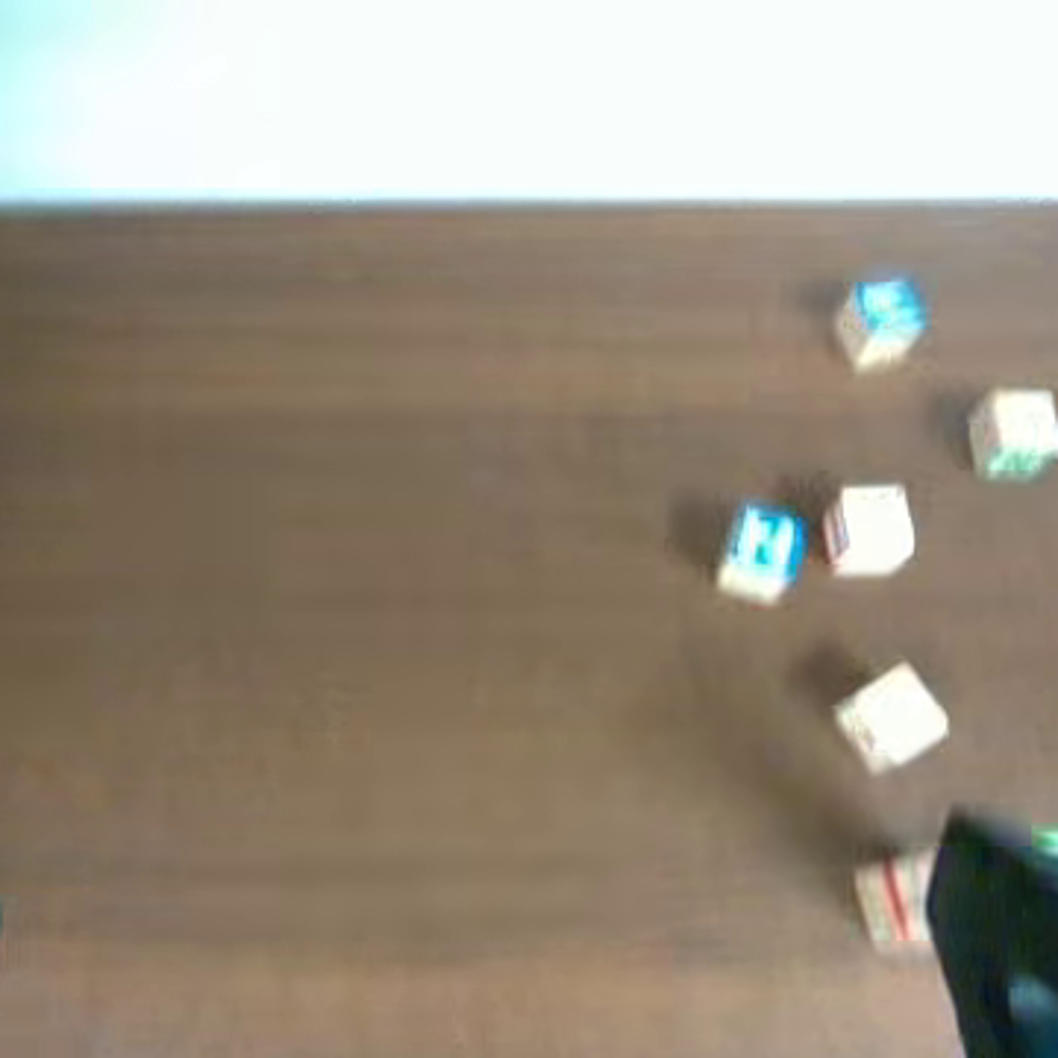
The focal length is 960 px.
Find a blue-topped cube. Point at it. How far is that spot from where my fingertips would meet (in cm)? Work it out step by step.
Where the fingertips would meet: at (460, 869), depth: about 9.5 cm
Blue-topped cube: at (765, 553), depth: about 44.8 cm
Ahead = object depth - fingertip depth = 44.8 - 9.5 = 35.3 cm
Right of the fingertips: about 14.0 cm
Down from the fingertips: about -2.3 cm
Distance = sqrt(ahead^2 + right^2 + down^2) = sqrt(35.3^2 + 14.0^2 + (-2.3)^2) = 38.0 cm
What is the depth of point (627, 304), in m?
0.546
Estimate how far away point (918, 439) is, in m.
0.508
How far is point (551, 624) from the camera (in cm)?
46.7
